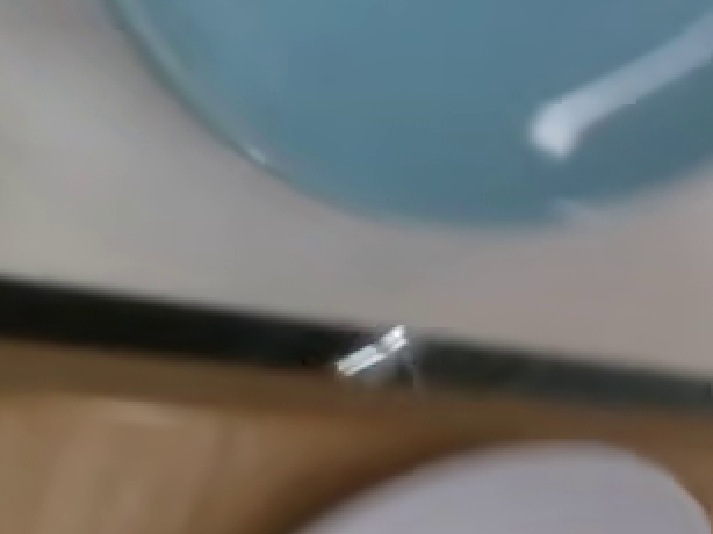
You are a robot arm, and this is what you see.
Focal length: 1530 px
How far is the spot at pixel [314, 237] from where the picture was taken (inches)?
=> About 11.7 inches from the camera.
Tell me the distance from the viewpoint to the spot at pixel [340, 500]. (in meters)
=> Its depth is about 0.305 meters.
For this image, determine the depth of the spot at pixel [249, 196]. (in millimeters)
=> It's 289 millimeters away.
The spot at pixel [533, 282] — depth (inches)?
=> The spot at pixel [533, 282] sits about 12.5 inches away.
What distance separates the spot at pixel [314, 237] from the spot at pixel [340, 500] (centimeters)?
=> Roughly 5.3 centimeters.
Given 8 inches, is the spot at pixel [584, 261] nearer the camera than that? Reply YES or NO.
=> NO
